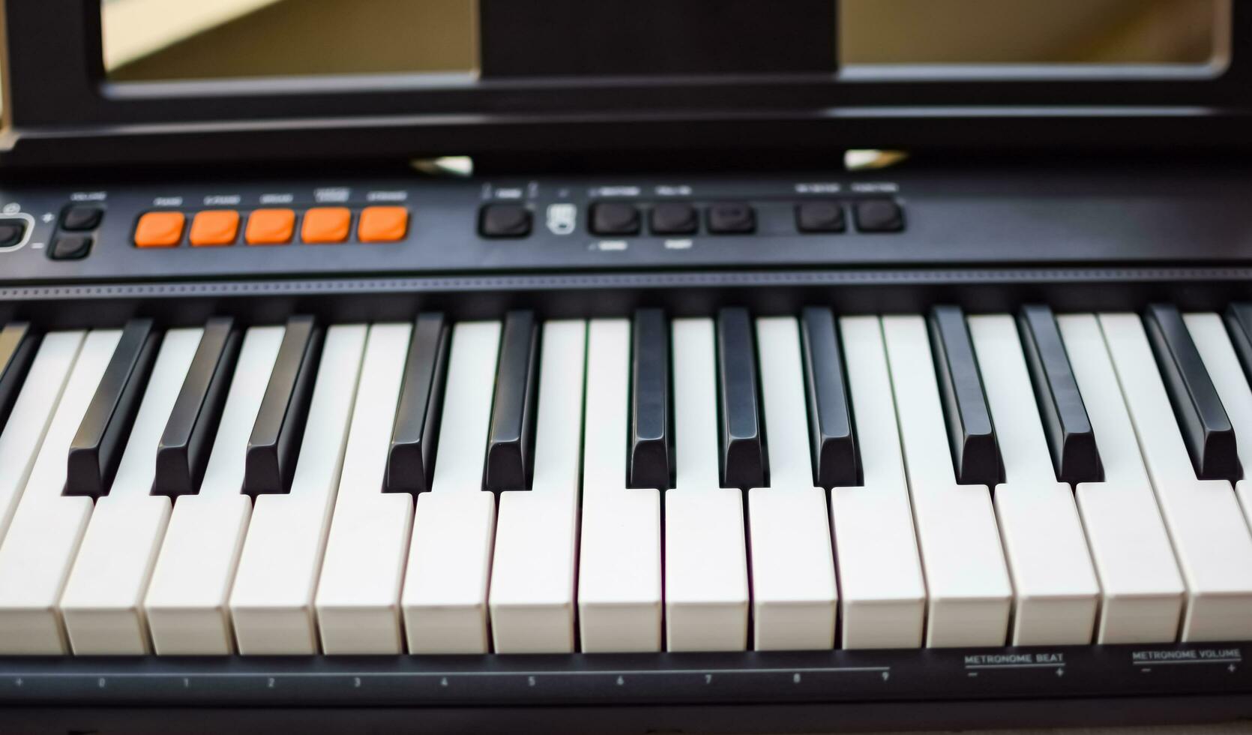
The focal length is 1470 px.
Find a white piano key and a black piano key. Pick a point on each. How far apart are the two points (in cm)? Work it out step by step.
White piano key: pixel (876, 510), depth ~ 39.0 cm
Black piano key: pixel (418, 407), depth ~ 41.7 cm
Difference across the image ~ 12.8 cm
Depth difference = 41.7 - 39.0 = 2.7 cm
Distance = sqrt(difference across the image**2 + depth difference**2) = sqrt(12.8**2 + 2.7**2) = 13.1 cm
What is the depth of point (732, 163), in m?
0.48
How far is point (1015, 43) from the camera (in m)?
0.48
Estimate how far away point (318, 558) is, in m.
0.38
